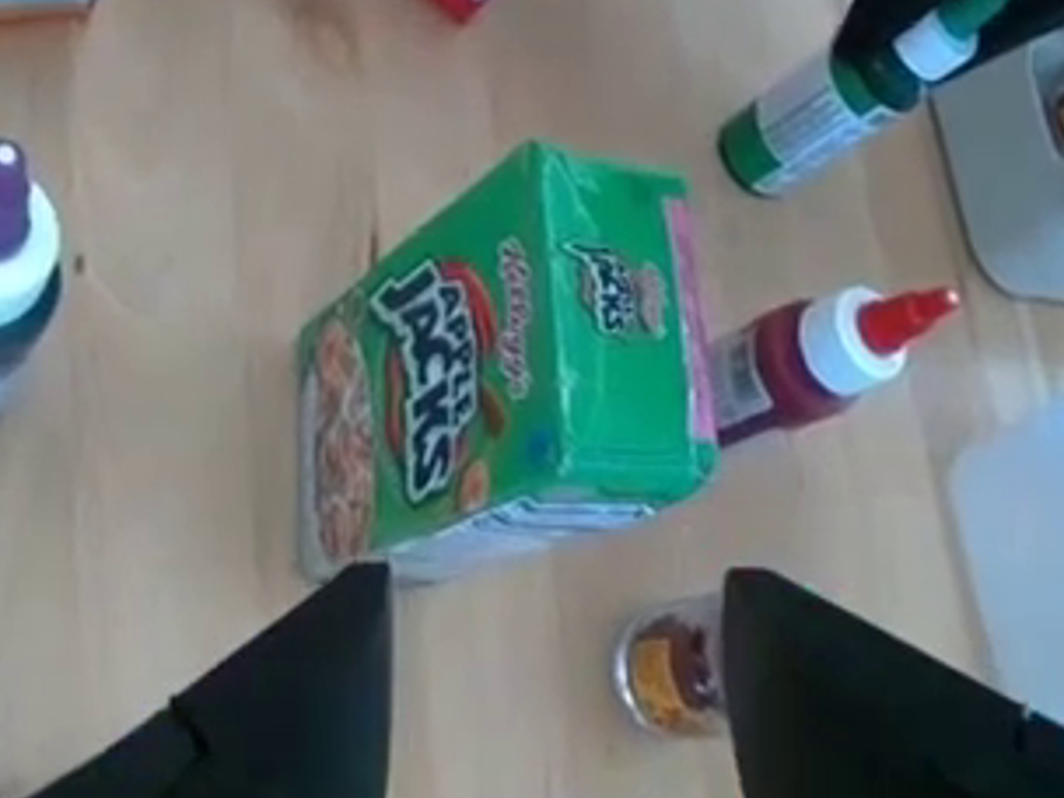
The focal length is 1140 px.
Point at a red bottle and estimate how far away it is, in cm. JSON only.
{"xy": [813, 355], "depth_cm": 30.9}
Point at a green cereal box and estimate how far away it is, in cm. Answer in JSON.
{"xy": [505, 383], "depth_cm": 23.2}
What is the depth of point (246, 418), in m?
0.315
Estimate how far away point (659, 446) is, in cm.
22.2
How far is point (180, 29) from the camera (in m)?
0.339
